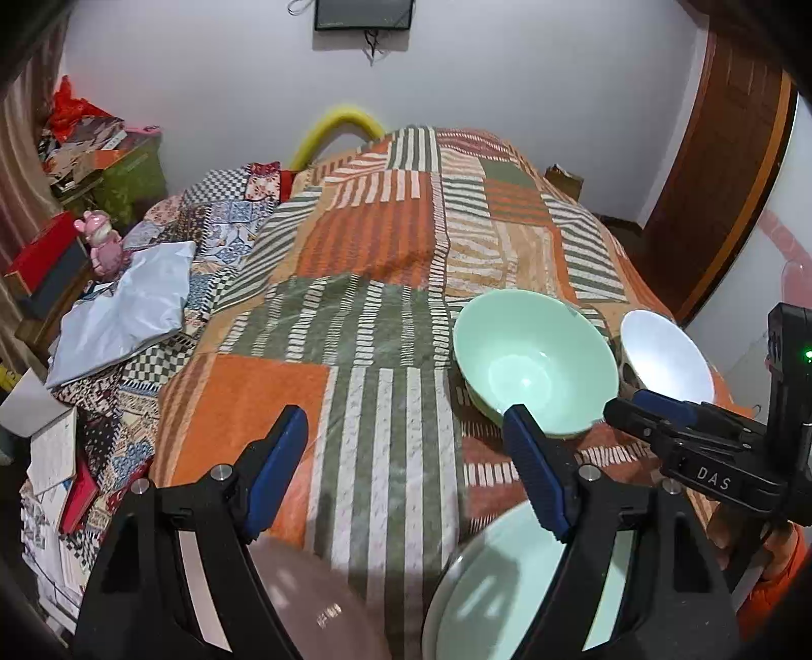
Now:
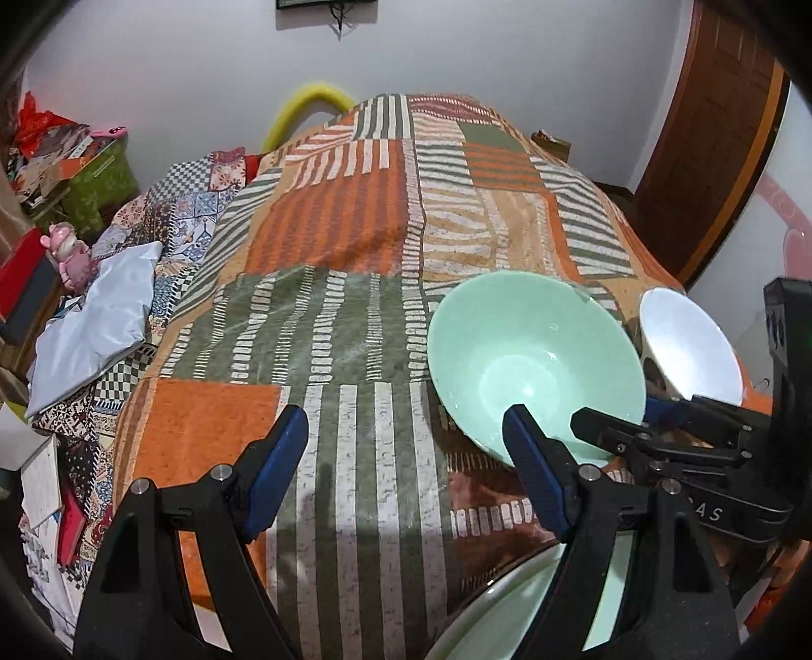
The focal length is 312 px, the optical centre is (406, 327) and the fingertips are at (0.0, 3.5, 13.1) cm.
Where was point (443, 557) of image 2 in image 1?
[457, 501]
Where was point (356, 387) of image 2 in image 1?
[392, 370]
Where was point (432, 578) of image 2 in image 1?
[447, 518]
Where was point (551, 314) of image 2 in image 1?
[548, 324]
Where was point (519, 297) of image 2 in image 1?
[524, 311]
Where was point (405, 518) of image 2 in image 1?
[427, 469]
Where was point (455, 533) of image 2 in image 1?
[467, 482]
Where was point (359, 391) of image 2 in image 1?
[394, 373]
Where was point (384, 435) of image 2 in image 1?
[413, 407]
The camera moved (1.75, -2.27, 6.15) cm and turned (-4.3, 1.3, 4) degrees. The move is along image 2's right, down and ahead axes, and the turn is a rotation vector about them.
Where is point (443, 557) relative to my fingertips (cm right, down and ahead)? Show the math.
Match in image 1: (457, 501)
Lens distortion: too large to triangulate
Estimated depth ≈ 13.3 cm
Right of the camera ≈ 2.0 cm
Down from the camera ≈ 12.3 cm
Offset = (right, down, depth) − fingertips = (2.0, 12.3, 13.3) − (0.0, 3.5, 13.1) = (2.0, 8.8, 0.2) cm
Between the fingers? no
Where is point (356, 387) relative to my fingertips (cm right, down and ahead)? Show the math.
Match in image 1: (392, 370)
Lens distortion: small
Corrected for the turn = (392, 370) rotated by (4.3, -1.3, -4) degrees = (387, 348)
Parallax in y = 348 − 387 = -39 px
Pixels from centre = 348 − 327 = 21 px
Depth = (focal length × move down − pixels from centre × move ahead) ÷ parallax = (312 × (-2.27) − 21 × 6.15) ÷ (-39) = (-708.24 − 129.15) ÷ (-39) = -837.39 ÷ (-39) = 21.5 cm
Right of the camera ≈ -3.6 cm
Down from the camera ≈ 4.2 cm
Offset = (right, down, depth) − fingertips = (-3.6, 4.2, 21.5) − (0.0, 3.5, 13.1) = (-3.6, 0.7, 8.4) cm
Between the fingers? no
